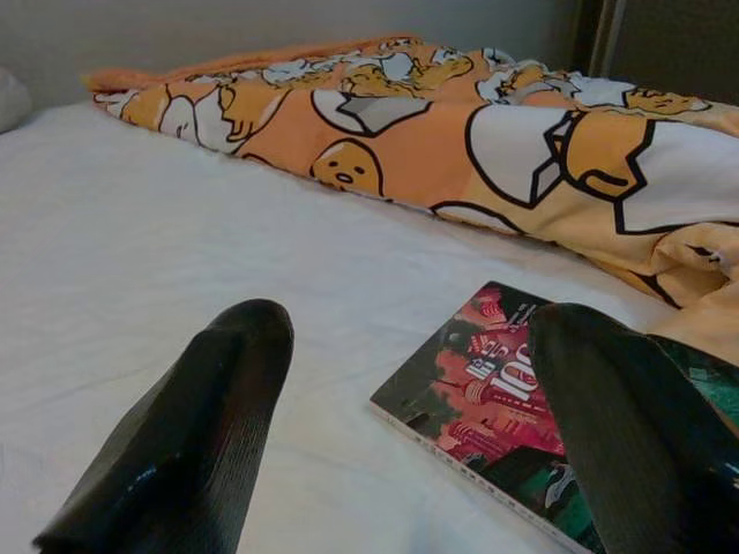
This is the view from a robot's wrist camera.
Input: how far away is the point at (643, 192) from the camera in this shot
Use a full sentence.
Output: The camera is separated from the point at (643, 192) by 0.35 metres.
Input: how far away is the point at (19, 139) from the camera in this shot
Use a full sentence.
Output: The camera is separated from the point at (19, 139) by 0.76 metres.
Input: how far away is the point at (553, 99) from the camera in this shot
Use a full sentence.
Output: The camera is separated from the point at (553, 99) by 0.66 metres.
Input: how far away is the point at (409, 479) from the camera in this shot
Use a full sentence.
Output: The camera is separated from the point at (409, 479) by 0.25 metres.
